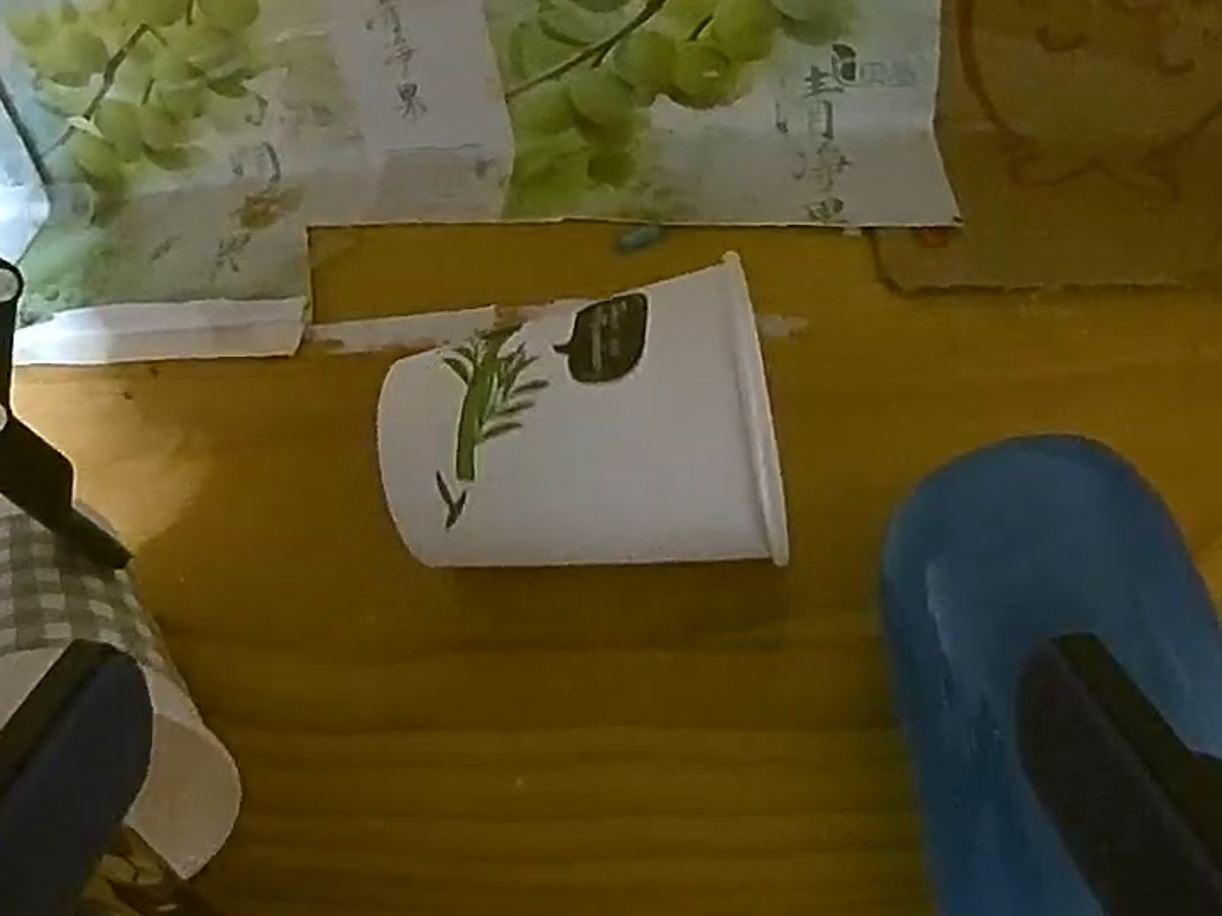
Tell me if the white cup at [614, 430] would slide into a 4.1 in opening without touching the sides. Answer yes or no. Yes.
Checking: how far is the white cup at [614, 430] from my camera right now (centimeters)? Approx. 20.8 cm.
